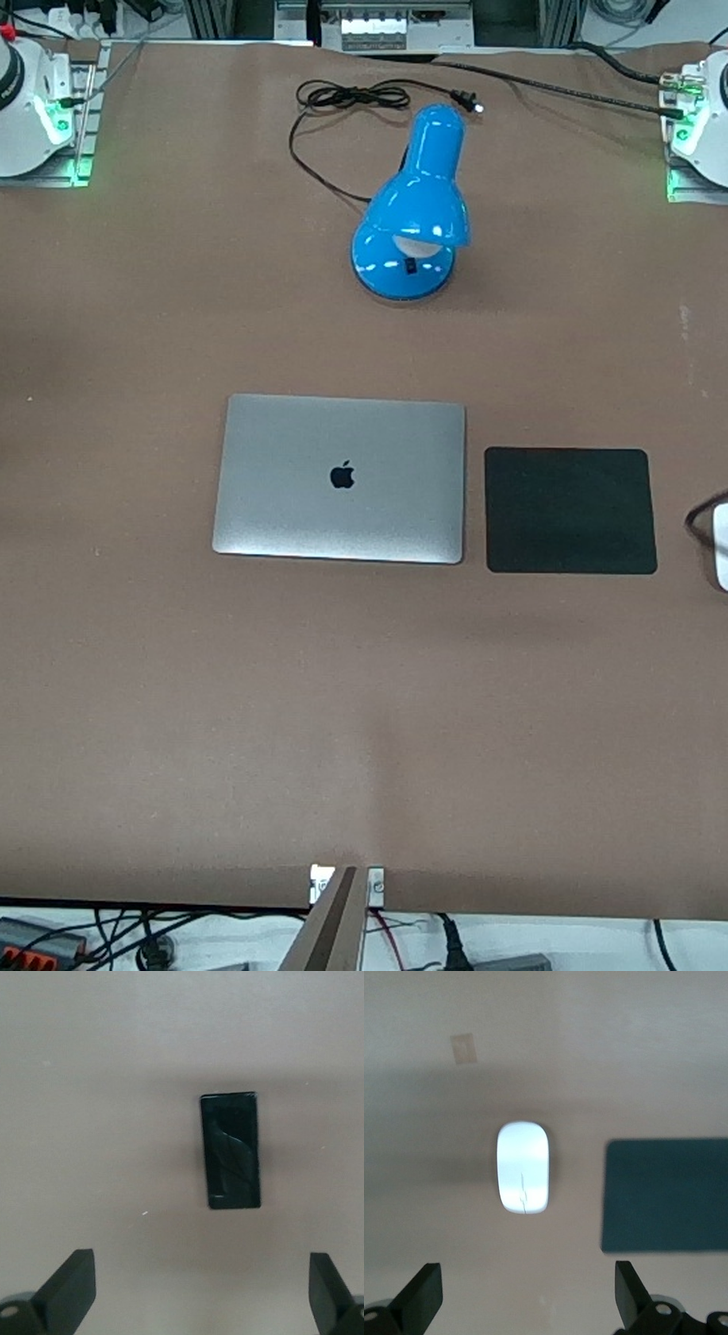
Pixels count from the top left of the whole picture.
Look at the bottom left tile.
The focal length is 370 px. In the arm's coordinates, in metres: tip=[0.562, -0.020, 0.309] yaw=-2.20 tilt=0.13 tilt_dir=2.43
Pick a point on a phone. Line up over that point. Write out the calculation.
Phone: pixel (230, 1150)
Going straight down, the gripper lands at: (221, 1117)
Gap right in the image: about 0.011 m
Gap up in the image: about -0.044 m
Image right, in the arm's axes = (cos(yaw), sin(yaw)) = (cos(-2.20), sin(-2.20)) = (-0.589, -0.808)
Image up, in the arm's axes = (-sin(yaw), cos(yaw)) = (0.808, -0.589)
Move = gap right * image right + gap up * image up = 0.011 * (-0.589, -0.808) + (-0.044) * (0.808, -0.589) = (-0.042, 0.017) m
Goal = tip + move = (0.562, -0.020) + (-0.042, 0.017) = (0.520, -0.003) m
Distance to move = sqrt((-0.042)^2 + 0.017^2) = 0.045 m
Lined up before moving (within 0.02 m)? 0.045 >= 0.02, so no
